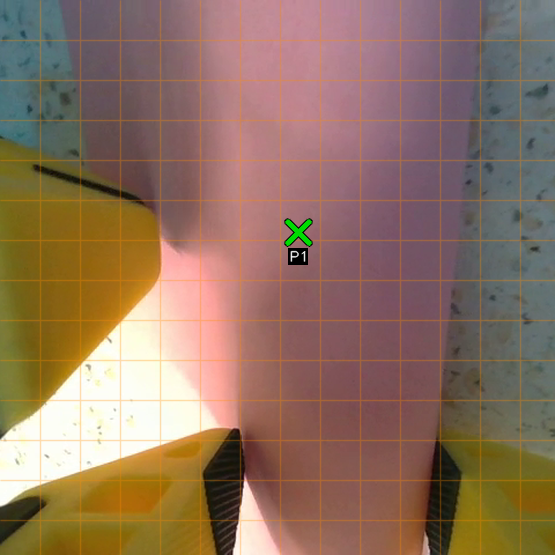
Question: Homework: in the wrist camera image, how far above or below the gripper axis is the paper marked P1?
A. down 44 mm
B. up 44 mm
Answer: B

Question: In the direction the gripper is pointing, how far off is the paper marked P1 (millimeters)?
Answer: 8 mm

